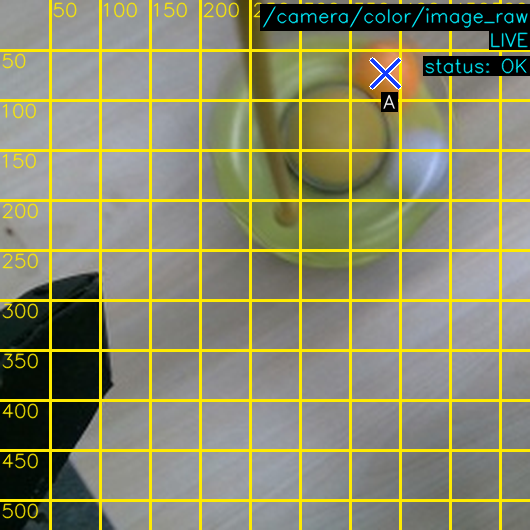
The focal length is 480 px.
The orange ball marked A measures 2.3 cm across.
